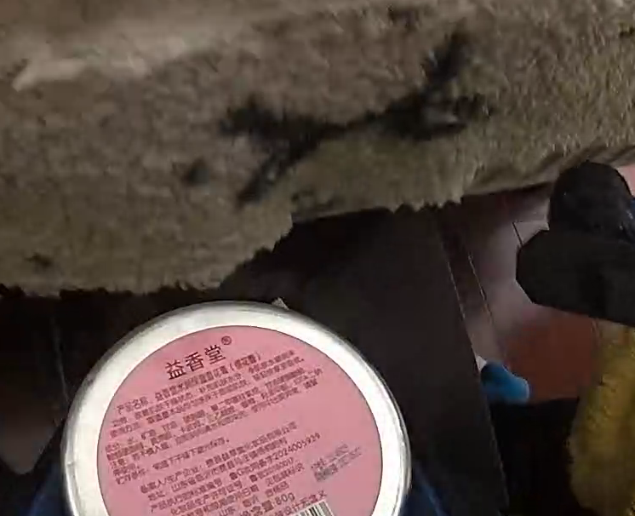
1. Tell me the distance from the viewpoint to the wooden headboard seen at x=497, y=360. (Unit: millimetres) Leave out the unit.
not found
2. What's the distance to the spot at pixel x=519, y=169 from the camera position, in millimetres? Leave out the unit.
220
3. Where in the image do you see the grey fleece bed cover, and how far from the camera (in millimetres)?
x=152, y=2, 83 millimetres
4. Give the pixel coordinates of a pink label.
x=237, y=470
